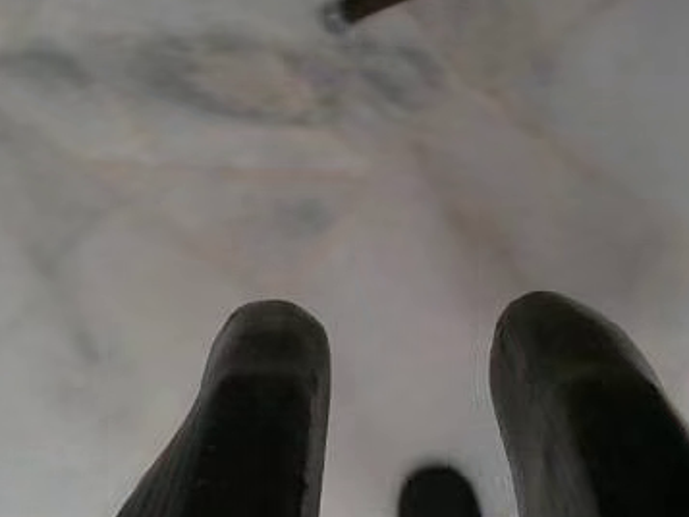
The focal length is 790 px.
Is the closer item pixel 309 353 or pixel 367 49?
pixel 309 353

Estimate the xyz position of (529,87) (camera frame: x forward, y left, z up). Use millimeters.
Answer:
(661, -155, 142)

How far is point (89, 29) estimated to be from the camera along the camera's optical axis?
2.279 ft

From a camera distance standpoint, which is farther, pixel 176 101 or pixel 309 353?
pixel 176 101

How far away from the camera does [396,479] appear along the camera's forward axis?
63.4 cm

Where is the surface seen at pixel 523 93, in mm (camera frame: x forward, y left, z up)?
(660, -150, 137)

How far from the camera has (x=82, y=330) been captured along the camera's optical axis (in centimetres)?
65.7

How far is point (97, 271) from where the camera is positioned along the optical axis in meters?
0.661

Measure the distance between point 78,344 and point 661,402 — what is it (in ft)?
2.095

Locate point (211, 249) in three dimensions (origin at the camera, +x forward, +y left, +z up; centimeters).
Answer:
(65.9, 11.0, 0.7)

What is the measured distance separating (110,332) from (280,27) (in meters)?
0.293

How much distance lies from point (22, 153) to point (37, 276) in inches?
4.24

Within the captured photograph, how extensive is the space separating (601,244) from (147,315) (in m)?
0.380

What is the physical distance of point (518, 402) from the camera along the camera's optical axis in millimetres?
83

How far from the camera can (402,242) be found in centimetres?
65.3

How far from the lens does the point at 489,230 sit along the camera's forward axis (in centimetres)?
65.1

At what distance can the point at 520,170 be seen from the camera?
25.77 inches

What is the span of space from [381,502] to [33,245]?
0.359m

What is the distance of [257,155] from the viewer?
0.665 m

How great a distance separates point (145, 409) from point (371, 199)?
0.837ft
